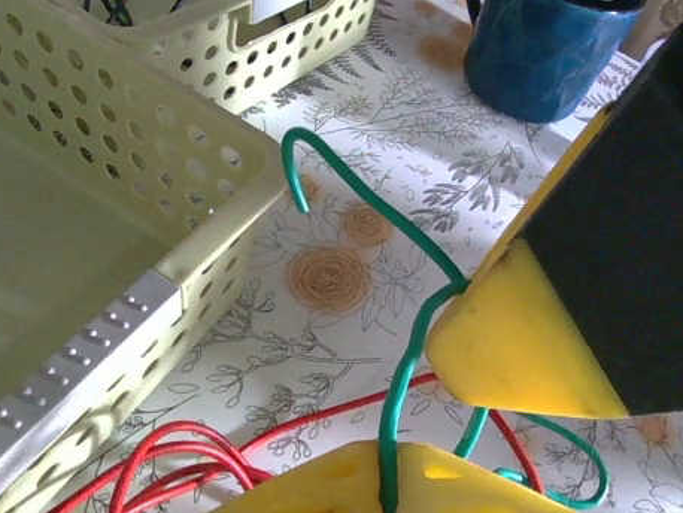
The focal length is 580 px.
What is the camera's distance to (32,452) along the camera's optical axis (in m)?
0.135

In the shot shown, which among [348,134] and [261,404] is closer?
[261,404]

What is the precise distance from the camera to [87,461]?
0.682 feet

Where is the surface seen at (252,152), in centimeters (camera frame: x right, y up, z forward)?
(-2.9, 3.4, 19.5)

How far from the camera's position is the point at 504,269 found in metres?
0.098

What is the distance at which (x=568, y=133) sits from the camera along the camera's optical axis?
377 mm

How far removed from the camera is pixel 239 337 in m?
0.246

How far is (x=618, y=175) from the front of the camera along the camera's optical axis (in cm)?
8.8

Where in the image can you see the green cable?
[415,330]

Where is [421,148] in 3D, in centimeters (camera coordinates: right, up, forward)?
(4.7, 6.3, 34.0)

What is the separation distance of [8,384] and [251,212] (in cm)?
11.6

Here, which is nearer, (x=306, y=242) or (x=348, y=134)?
(x=306, y=242)

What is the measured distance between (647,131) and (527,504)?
0.057 metres

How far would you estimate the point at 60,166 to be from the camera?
10.61 inches

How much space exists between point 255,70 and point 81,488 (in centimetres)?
21.1

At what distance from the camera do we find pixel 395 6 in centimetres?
43.1

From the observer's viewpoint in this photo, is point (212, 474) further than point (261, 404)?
No

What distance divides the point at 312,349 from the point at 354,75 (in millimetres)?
198
